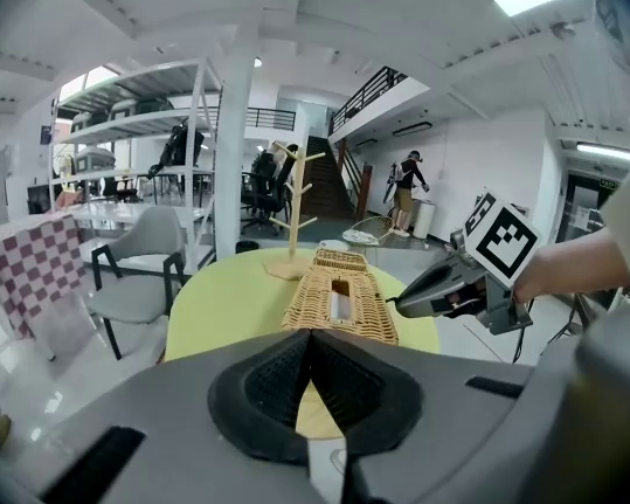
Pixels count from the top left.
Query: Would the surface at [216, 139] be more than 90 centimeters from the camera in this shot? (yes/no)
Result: Yes
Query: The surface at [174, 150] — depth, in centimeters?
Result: About 90.3 centimeters
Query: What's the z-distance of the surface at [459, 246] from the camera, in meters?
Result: About 0.187 meters
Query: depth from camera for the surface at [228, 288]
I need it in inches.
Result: About 15.3 inches
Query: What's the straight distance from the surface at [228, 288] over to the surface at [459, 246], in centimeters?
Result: About 44.4 centimeters
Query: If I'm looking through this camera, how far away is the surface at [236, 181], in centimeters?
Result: About 156.7 centimeters
